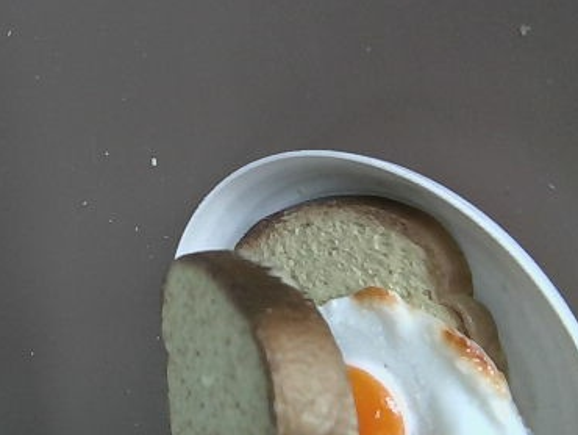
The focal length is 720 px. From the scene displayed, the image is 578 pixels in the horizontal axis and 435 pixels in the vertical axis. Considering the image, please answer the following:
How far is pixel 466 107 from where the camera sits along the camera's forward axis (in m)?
0.24

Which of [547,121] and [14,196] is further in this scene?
[14,196]

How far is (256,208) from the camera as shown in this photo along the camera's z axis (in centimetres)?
29.8

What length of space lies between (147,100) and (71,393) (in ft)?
0.74

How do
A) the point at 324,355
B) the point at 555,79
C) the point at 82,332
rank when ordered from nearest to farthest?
the point at 324,355 < the point at 555,79 < the point at 82,332

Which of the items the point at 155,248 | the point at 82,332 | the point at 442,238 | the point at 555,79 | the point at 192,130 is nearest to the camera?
the point at 555,79

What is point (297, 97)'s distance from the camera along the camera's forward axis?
0.29m

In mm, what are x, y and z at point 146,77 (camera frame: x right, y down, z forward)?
(-70, -68, 349)

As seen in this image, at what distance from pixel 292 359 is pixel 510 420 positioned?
143 mm

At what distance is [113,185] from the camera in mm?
387

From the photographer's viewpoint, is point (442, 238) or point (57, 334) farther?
point (57, 334)

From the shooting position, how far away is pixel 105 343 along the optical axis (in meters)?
0.43

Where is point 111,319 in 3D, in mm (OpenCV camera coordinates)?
(-105, 61, 420)

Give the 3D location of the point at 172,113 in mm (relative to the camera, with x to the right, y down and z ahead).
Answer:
(-55, -50, 342)

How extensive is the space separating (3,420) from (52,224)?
0.21 metres

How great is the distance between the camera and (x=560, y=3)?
219 mm

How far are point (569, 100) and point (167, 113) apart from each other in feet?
0.61

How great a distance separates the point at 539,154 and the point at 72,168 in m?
0.27

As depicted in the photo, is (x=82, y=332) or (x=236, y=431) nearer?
(x=236, y=431)

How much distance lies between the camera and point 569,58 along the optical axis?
0.22 meters

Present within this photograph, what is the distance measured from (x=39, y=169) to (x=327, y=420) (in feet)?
1.21

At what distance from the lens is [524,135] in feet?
0.77

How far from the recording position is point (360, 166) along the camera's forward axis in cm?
24.9
